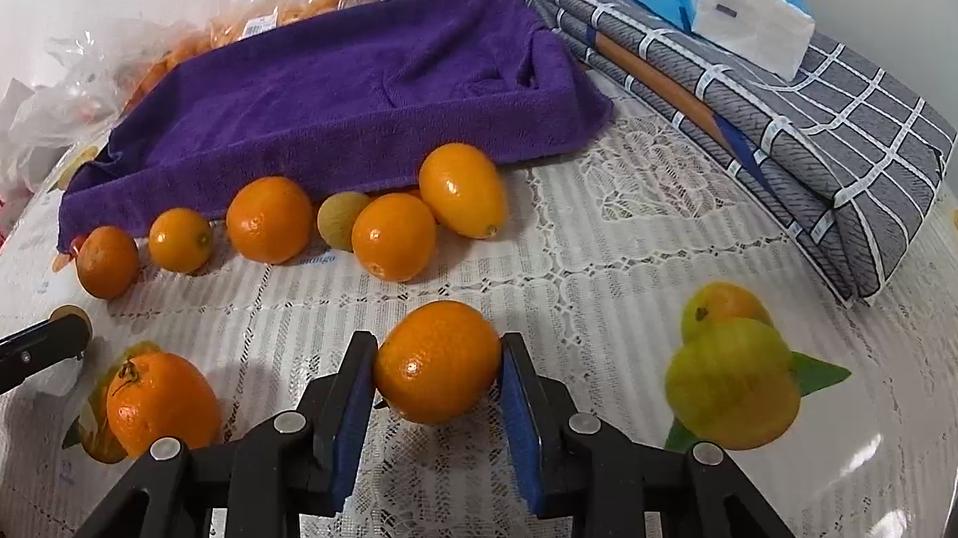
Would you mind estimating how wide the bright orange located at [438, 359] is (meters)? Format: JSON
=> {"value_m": 0.034}
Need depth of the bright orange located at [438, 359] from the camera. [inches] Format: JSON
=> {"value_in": 3.9}
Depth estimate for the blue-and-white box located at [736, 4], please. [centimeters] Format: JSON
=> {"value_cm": 18.3}
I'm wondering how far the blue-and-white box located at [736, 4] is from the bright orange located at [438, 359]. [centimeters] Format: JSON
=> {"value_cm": 27.3}
